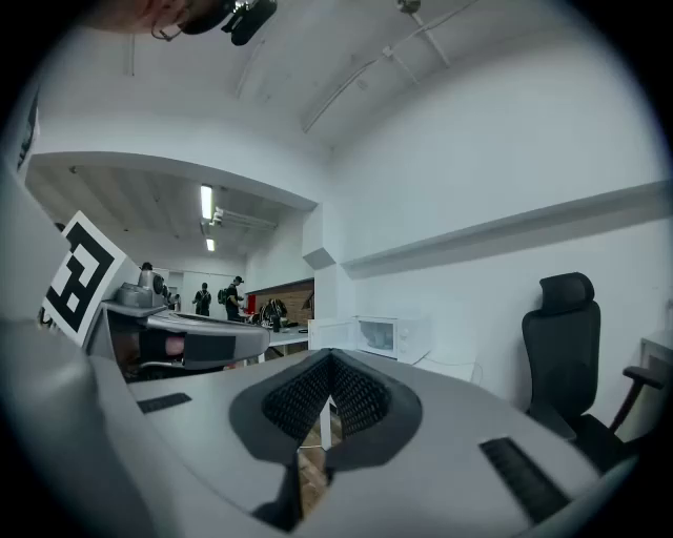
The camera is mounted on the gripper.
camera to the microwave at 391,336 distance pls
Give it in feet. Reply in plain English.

It's roughly 3.0 feet from the lens.

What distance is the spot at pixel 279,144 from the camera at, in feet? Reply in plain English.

I'd estimate 4.5 feet.

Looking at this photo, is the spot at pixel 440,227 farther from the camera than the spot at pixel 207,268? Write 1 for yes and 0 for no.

0

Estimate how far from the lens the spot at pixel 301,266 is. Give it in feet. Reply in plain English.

It's 7.2 feet away.

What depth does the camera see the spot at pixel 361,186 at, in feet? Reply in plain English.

Approximately 4.4 feet.

